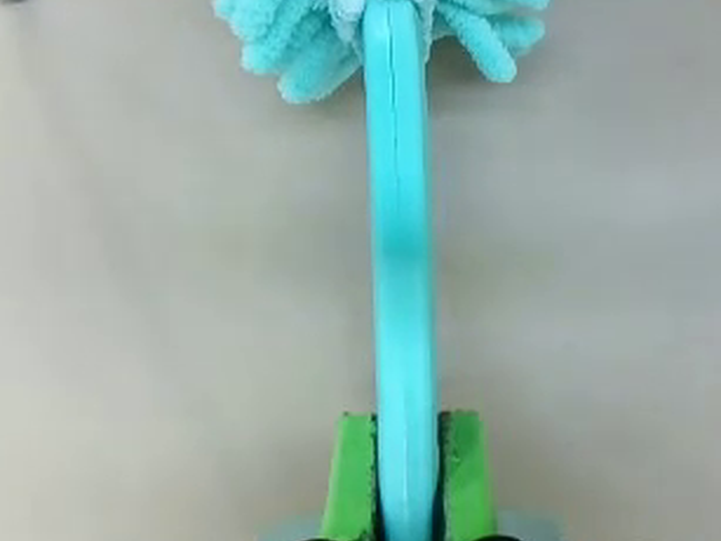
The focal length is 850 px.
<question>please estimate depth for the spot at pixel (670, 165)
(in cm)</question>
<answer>Roughly 21.6 cm.</answer>
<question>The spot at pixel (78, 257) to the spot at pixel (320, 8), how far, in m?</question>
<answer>roughly 0.127 m</answer>
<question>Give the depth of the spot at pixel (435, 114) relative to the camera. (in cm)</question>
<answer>Its depth is about 22.5 cm.</answer>
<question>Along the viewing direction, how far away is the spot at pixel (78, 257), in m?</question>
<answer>It's 0.239 m away.</answer>
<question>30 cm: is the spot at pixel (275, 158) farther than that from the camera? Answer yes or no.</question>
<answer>no</answer>
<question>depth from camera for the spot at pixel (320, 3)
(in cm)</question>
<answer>Its depth is about 14.4 cm.</answer>
